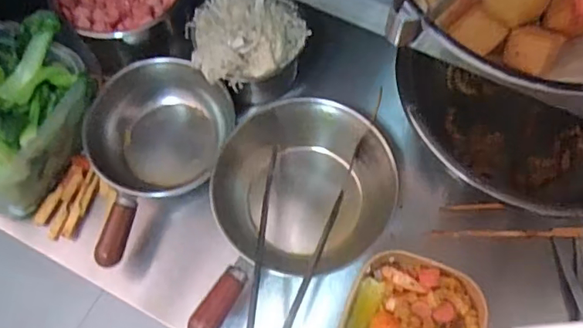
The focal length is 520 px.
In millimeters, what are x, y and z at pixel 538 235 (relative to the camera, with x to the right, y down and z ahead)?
(266, 77, 566)

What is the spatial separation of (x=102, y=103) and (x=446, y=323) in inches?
16.59

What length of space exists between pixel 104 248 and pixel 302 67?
33.0 cm

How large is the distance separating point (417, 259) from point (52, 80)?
42.1cm

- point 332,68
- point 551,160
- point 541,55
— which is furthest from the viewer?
point 332,68

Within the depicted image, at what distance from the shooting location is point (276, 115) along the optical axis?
57.4 centimetres

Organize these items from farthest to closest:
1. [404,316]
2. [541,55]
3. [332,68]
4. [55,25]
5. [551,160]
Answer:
[332,68]
[551,160]
[55,25]
[404,316]
[541,55]

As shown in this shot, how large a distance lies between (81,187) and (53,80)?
11.9 centimetres

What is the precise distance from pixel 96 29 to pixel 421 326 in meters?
0.450

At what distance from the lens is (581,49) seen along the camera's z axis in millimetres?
349

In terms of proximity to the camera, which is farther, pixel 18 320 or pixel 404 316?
pixel 18 320

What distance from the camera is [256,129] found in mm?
560

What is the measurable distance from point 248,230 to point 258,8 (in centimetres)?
24.3

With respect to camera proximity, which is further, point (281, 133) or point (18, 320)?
point (18, 320)

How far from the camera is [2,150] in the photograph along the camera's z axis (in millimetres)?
497

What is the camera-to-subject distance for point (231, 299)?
0.477 m

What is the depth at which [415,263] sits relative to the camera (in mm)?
500

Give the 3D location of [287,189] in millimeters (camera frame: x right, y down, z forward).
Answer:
(-4, 29, 594)

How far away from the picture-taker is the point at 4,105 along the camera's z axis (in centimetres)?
53.1

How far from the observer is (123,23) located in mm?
582

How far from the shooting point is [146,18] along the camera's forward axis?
1.921 ft

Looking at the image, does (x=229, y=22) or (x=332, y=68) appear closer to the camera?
(x=229, y=22)

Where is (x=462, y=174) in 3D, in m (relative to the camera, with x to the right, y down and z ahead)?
(0.166, 0.010, 0.509)
